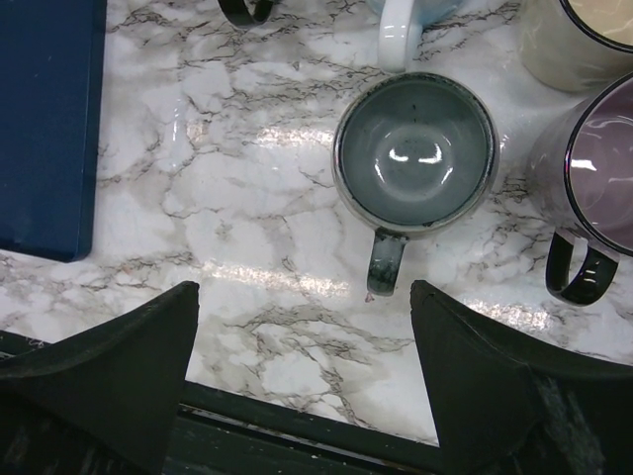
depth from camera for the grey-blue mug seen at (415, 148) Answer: 271 mm.
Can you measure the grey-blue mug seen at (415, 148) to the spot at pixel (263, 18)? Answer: 136 mm.
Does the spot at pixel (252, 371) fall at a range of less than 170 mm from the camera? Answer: No.
